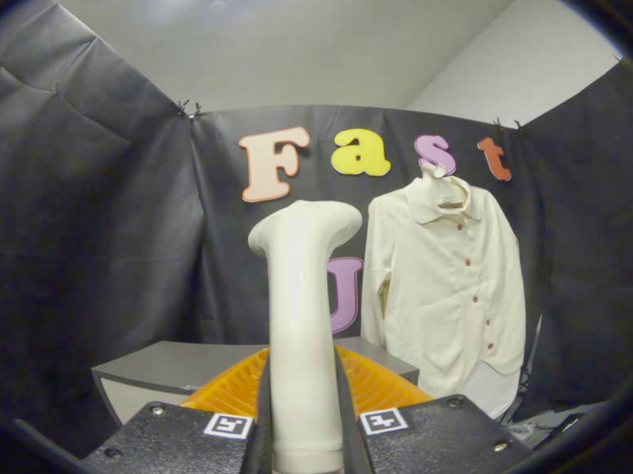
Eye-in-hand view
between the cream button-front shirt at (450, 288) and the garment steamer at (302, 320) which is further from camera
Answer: The cream button-front shirt.
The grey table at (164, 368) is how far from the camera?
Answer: 35.0 centimetres.
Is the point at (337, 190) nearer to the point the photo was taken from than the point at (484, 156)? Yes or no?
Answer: Yes.
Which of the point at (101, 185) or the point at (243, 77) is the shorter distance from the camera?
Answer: The point at (101, 185).
